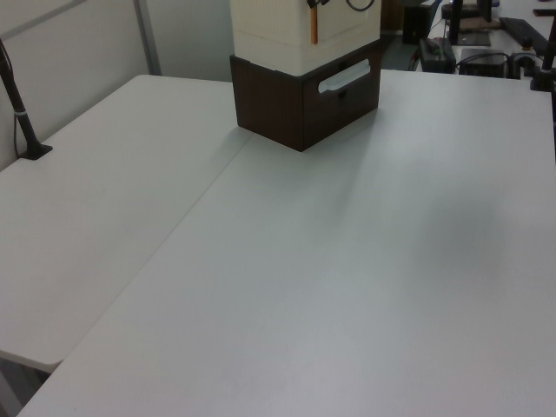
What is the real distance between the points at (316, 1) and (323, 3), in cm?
6.3
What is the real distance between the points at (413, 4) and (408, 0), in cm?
1.4
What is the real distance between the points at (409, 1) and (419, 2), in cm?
1.7
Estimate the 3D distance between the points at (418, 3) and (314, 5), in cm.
29.8
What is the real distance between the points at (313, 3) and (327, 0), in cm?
5.8
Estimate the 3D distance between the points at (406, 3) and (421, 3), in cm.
3.0
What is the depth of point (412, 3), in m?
0.970
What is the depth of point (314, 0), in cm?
117.7
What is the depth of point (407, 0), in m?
0.964
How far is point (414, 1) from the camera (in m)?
0.960
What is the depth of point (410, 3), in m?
0.972
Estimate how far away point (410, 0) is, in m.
0.960
